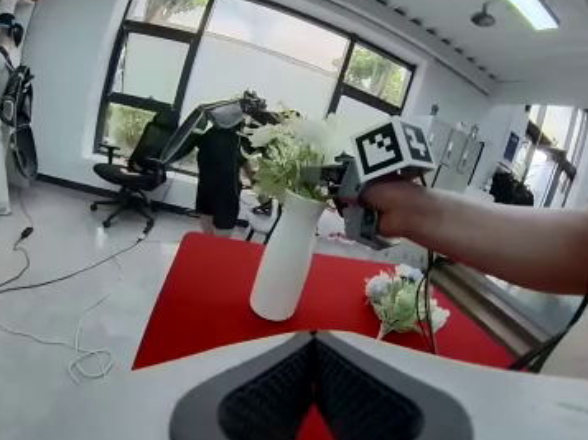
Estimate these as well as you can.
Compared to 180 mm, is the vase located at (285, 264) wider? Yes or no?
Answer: no
